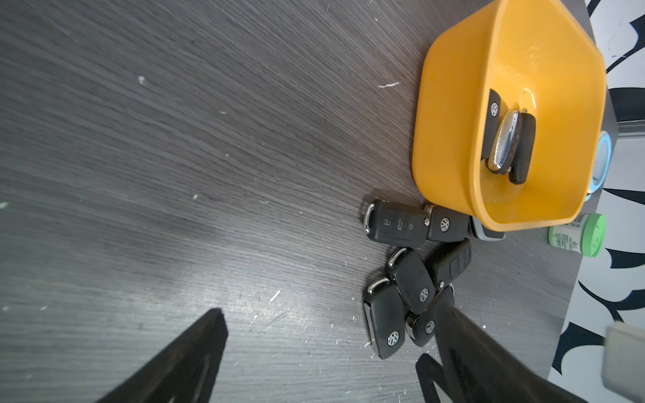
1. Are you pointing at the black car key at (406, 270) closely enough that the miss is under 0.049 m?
no
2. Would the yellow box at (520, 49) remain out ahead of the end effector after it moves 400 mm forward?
no
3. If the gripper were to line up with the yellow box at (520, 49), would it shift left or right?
right
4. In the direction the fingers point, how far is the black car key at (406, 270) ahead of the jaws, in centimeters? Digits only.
8.8
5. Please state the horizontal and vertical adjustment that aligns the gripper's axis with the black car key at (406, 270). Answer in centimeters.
right 7.0; down 5.9
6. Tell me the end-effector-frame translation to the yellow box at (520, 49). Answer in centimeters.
right 19.3; up 10.8; forward 20.0
